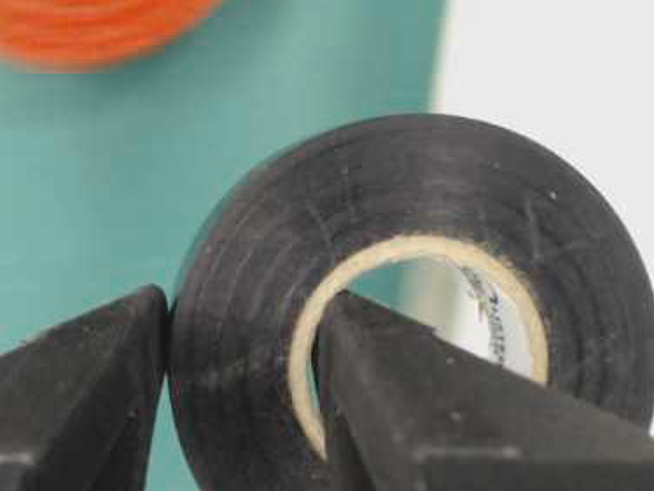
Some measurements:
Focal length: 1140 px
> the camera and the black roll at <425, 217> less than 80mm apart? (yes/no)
no
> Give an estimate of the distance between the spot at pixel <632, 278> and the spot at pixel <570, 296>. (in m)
0.009m
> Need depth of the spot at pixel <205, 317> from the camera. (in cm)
15.0cm
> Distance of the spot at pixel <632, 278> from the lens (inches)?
6.3in
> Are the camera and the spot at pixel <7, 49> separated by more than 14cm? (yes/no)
yes
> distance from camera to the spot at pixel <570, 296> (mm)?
158mm
